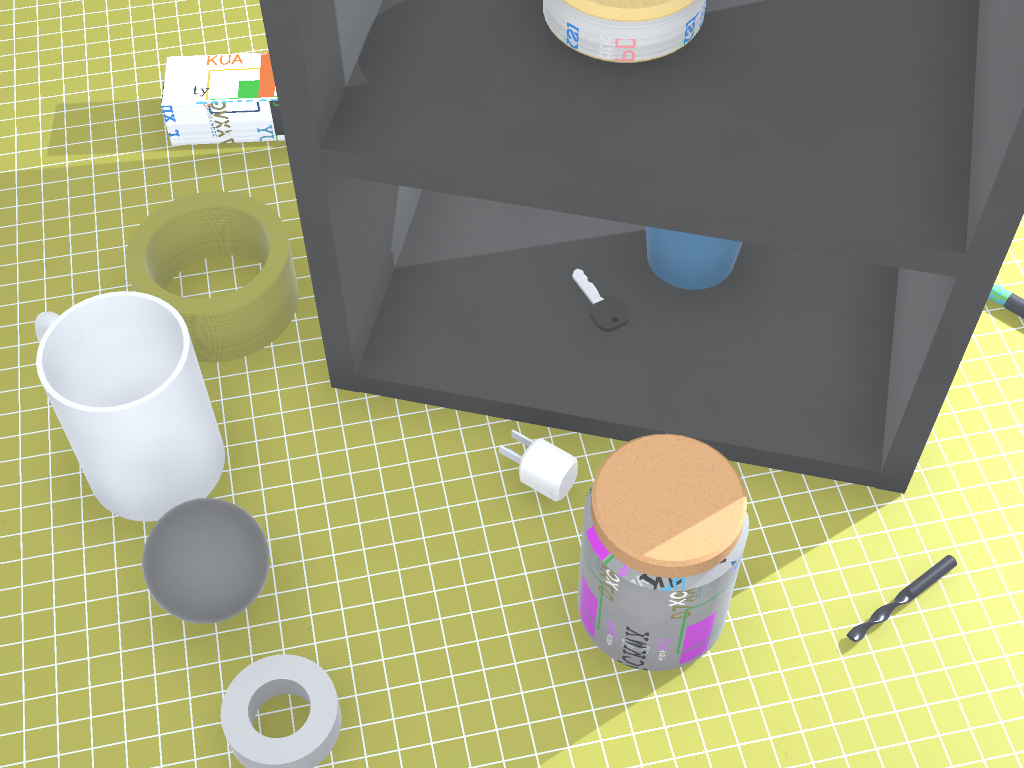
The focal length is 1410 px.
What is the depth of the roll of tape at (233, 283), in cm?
88.0
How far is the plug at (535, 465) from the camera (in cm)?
79.7
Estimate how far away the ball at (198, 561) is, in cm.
72.2
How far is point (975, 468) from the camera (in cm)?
82.5
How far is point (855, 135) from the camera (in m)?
0.695
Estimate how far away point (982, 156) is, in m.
0.654
